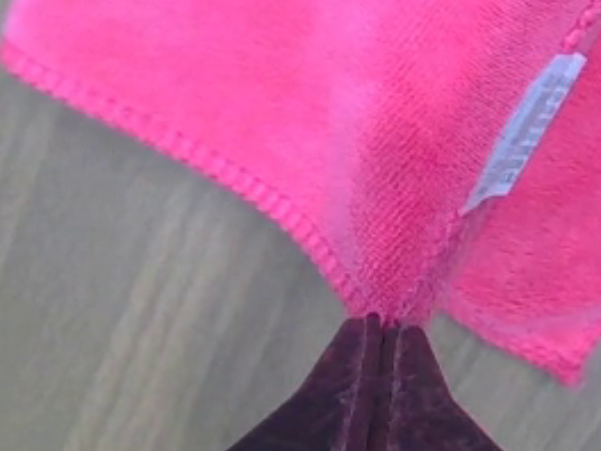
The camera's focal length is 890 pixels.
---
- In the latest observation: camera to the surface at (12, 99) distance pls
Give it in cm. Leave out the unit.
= 21.9
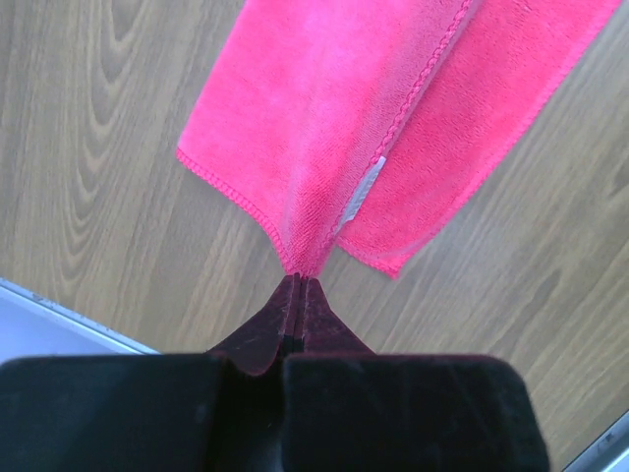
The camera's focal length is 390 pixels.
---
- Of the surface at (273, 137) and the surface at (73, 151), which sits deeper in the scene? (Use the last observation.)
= surface at (73, 151)
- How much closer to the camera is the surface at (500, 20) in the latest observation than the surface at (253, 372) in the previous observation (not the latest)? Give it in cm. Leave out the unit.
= 4.7
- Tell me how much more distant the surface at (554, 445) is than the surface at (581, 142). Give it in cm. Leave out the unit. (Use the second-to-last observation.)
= 3.3
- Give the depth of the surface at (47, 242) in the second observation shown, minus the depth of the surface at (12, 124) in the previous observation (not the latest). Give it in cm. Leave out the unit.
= 4.4
